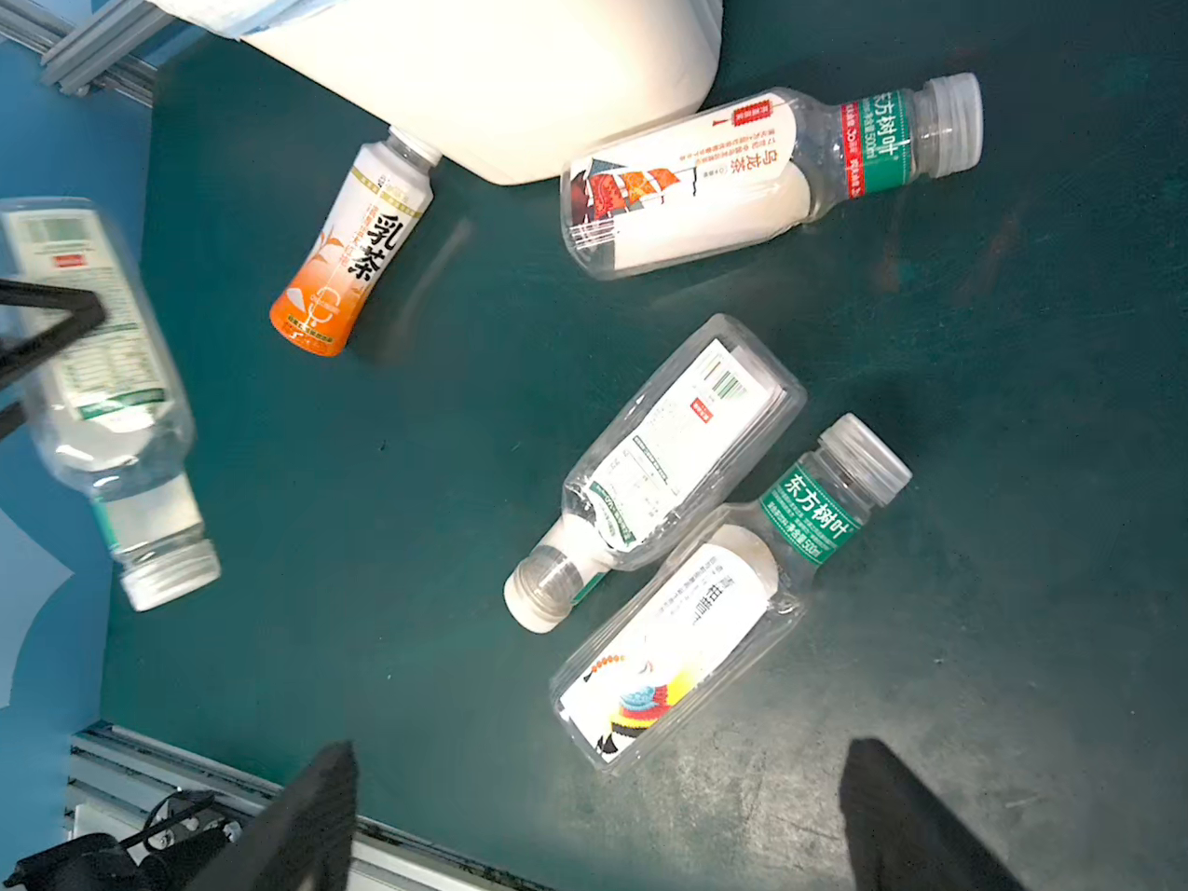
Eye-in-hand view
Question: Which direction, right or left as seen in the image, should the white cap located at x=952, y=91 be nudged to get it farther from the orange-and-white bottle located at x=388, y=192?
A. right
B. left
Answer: A.

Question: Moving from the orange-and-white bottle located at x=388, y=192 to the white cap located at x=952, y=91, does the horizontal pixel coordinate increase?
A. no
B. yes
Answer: B.

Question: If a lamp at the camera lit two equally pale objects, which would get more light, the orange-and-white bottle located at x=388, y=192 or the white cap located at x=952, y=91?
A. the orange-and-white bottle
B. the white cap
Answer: B.

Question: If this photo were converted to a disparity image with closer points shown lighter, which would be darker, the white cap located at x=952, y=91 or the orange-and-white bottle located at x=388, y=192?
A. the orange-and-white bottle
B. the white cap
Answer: A.

